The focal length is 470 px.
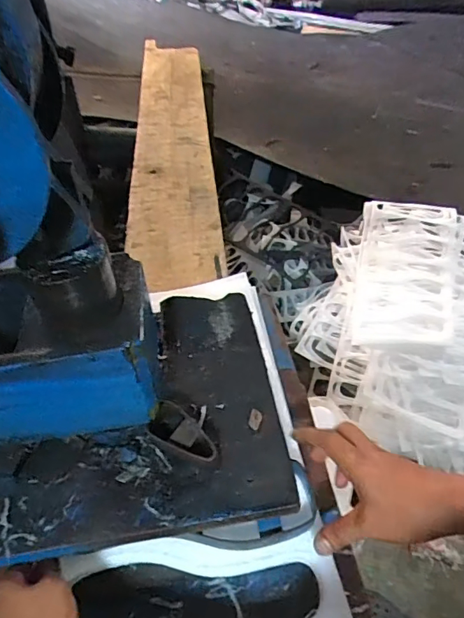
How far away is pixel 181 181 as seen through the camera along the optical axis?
974 millimetres

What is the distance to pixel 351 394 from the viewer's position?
1322mm

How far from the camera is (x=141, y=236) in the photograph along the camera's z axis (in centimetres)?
84.7

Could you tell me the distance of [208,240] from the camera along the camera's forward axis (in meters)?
0.818

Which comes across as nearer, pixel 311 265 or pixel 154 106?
pixel 154 106

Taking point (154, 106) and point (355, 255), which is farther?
point (355, 255)

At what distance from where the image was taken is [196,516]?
0.397m

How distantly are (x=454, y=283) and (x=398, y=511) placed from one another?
116.9cm

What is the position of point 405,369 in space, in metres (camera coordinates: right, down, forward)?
(0.469, 0.163, 1.260)

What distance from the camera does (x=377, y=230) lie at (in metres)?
1.494

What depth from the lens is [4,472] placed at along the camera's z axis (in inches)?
16.79

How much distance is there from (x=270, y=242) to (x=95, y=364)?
1300 mm

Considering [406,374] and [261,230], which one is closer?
[406,374]

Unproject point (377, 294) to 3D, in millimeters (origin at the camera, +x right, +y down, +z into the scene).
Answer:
(430, -42, 1374)

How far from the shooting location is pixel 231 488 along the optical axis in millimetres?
405

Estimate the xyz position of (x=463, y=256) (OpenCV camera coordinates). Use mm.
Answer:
(716, -162, 1437)

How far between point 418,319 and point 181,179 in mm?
762

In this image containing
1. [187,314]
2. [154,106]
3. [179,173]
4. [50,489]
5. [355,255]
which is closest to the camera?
[50,489]

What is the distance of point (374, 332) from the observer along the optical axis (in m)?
1.286

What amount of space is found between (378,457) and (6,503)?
333 mm

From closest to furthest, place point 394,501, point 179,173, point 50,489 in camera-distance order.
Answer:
point 394,501, point 50,489, point 179,173

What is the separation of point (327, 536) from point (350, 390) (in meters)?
0.937

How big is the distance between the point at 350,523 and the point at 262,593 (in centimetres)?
13.4
